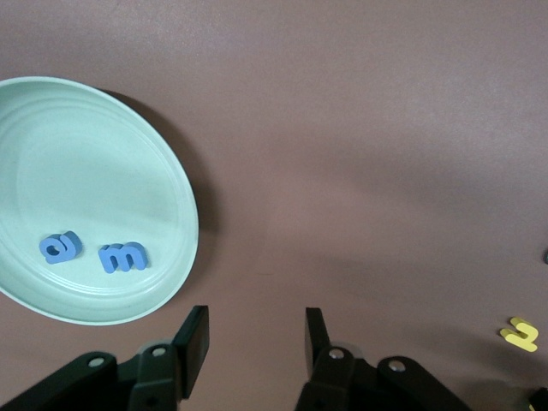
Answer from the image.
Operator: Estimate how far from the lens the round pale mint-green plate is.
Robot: About 10.2 inches.
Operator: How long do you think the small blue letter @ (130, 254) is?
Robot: It's about 1.5 inches long.
